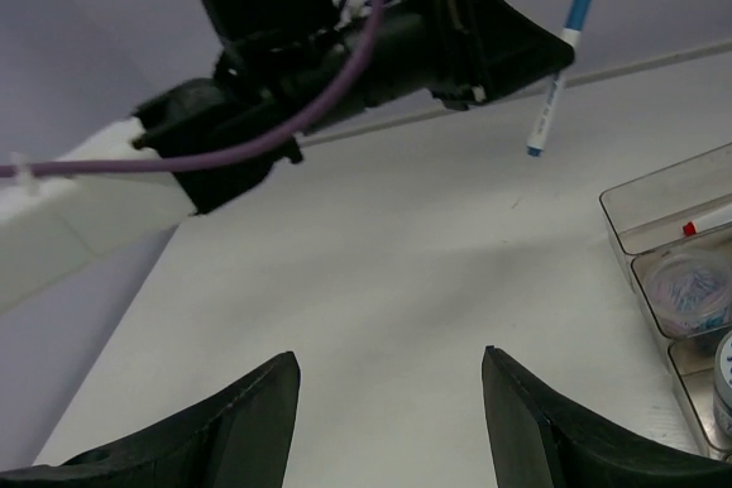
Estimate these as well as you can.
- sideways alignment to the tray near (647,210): Right 224mm.
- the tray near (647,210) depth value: 449mm.
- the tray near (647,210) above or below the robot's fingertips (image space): Above.
